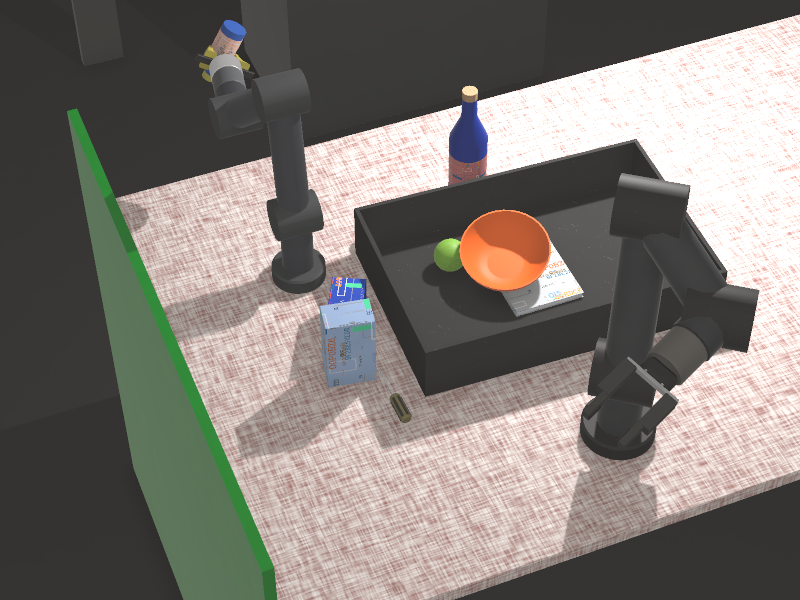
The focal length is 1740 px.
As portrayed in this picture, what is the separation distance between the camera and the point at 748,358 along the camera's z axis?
3.246 m

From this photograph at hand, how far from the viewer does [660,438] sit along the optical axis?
122.61 inches

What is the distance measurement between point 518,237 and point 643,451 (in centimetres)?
54.1

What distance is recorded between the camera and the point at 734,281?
11.105ft

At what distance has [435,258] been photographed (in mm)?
3377

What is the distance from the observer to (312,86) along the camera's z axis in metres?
4.876

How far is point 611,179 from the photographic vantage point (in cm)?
354.3

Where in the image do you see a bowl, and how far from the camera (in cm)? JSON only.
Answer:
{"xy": [505, 250], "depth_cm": 339.3}

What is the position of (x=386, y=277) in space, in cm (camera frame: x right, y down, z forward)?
(-2.5, -4.2, 324.1)

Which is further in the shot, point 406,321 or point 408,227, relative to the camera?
point 408,227

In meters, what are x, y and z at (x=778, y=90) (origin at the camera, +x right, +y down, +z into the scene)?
(0.825, -0.457, 3.786)

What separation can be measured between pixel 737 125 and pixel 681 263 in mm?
1033

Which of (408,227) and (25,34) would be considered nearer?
(408,227)

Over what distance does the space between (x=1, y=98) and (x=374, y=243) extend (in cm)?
222.4

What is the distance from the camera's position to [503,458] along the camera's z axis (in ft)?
10.120

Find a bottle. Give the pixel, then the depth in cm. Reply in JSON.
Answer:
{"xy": [467, 142], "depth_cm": 337.2}

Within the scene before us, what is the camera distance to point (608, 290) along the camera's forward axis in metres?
3.366

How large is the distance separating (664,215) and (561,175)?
2.445ft
